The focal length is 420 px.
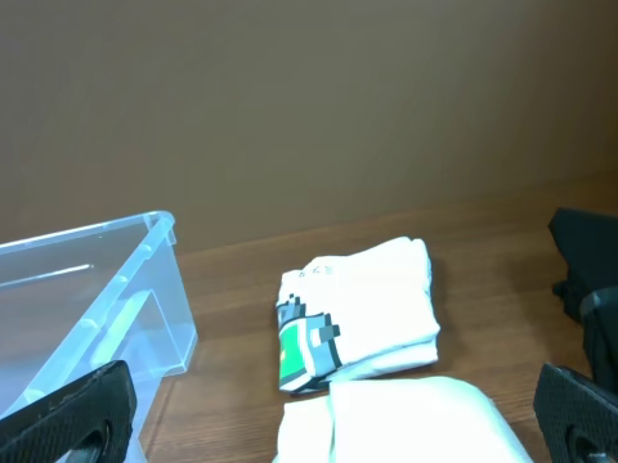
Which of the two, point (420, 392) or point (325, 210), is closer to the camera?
point (420, 392)

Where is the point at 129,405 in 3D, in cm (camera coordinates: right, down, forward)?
(-4.0, 3.9, 9.7)

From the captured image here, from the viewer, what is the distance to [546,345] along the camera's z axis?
324 millimetres

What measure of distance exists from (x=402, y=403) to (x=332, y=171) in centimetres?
40.8

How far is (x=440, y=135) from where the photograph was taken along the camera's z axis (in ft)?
1.857

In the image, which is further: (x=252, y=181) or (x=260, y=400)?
(x=252, y=181)

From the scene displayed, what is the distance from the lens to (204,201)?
61.6 cm

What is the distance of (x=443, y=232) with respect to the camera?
1.749ft

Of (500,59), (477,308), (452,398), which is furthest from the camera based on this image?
(500,59)

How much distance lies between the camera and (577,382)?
0.077 meters

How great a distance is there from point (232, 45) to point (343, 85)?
144 millimetres

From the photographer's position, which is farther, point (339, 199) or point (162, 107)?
point (339, 199)

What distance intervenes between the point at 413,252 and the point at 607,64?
0.382 metres

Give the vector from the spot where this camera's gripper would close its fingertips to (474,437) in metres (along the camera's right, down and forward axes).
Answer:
(0.074, 0.068, 0.105)

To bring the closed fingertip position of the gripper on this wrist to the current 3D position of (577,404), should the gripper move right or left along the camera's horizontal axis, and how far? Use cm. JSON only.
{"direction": "right", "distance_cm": 4.4}

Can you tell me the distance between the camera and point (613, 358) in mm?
249

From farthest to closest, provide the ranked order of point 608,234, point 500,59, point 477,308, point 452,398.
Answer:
1. point 500,59
2. point 477,308
3. point 608,234
4. point 452,398

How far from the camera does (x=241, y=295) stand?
20.07 inches

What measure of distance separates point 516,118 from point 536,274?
254mm

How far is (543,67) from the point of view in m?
0.521

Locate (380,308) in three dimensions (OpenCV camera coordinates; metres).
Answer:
(0.064, 0.068, 0.368)

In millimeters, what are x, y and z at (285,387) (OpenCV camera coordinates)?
(-19, 127, 341)

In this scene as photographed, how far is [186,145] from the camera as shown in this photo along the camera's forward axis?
1.893ft

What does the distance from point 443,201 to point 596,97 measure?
0.250 m

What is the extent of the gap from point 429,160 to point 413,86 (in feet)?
0.347

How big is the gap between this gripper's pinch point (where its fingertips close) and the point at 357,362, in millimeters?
248

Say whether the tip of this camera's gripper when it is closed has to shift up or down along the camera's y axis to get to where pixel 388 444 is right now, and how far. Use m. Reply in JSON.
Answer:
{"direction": "down", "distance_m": 0.072}
